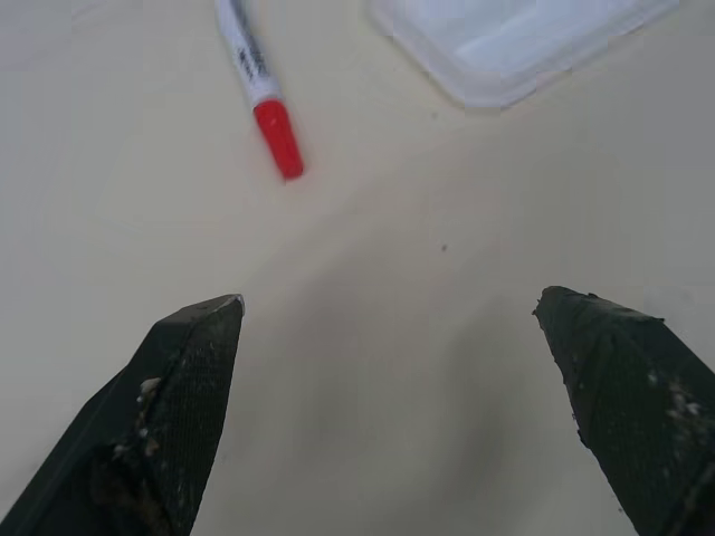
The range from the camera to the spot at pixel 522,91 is 180 mm.
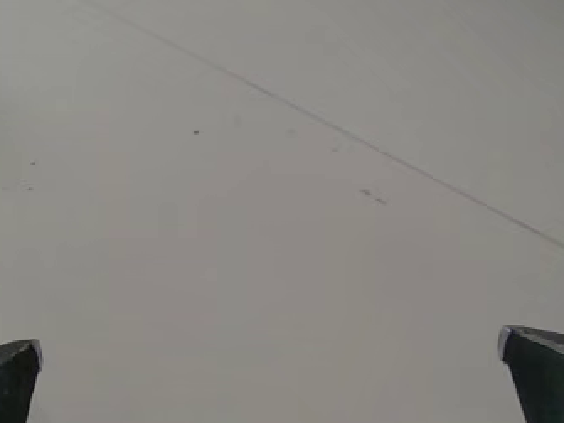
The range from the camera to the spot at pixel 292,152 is 288 mm.
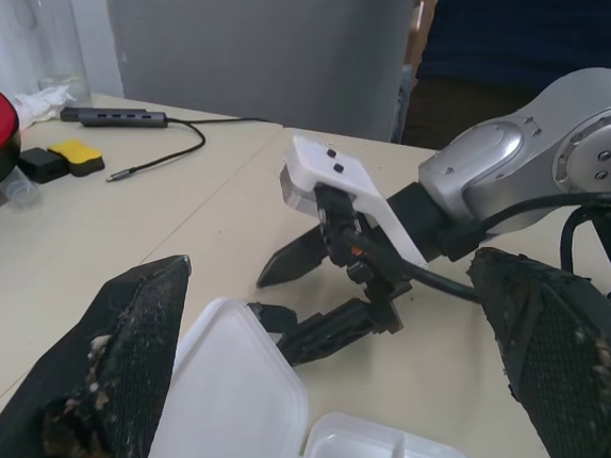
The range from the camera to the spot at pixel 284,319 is 281 mm.
